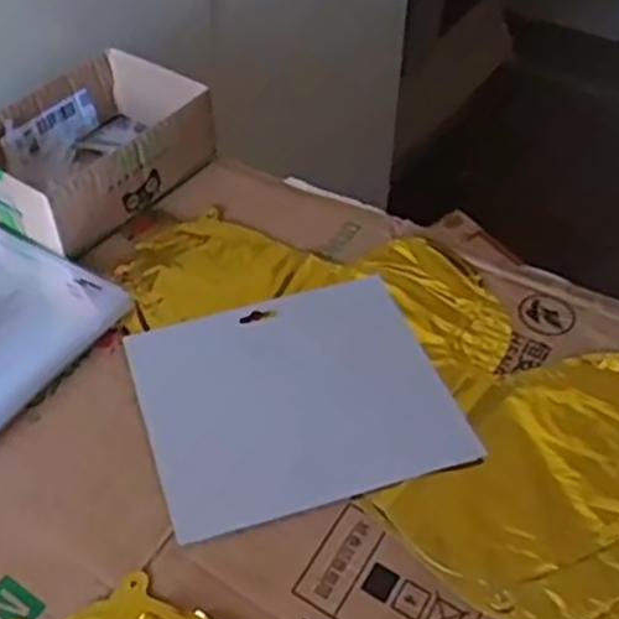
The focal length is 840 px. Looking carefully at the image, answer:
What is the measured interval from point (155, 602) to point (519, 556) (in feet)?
0.681

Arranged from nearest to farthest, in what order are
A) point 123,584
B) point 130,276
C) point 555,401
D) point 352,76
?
point 123,584, point 555,401, point 130,276, point 352,76

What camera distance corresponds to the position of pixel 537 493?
52.9cm

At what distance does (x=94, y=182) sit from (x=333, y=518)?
30.4 centimetres

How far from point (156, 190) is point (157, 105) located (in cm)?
9.4

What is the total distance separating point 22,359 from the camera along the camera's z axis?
1.869 ft

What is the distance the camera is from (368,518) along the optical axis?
0.506 metres

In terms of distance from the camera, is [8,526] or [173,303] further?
[173,303]

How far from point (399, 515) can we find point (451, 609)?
58mm

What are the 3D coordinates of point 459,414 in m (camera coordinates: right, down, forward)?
(0.096, 0.067, 0.560)

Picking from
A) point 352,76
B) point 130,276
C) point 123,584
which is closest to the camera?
point 123,584

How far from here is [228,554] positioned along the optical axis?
48.7cm

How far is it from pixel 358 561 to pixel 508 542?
8.8 cm

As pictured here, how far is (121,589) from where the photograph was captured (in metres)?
0.467

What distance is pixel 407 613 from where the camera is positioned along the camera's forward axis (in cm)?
47.4

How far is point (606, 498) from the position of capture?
52.8 cm

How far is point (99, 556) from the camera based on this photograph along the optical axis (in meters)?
0.483

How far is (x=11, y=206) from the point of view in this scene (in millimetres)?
632

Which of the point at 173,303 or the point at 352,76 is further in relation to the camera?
the point at 352,76

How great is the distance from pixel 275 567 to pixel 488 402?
0.182m

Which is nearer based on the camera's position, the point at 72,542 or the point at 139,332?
the point at 72,542

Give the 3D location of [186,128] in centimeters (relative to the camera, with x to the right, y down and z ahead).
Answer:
(-10.6, -15.7, 71.2)

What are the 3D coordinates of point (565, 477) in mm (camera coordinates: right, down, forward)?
(154, 102, 538)
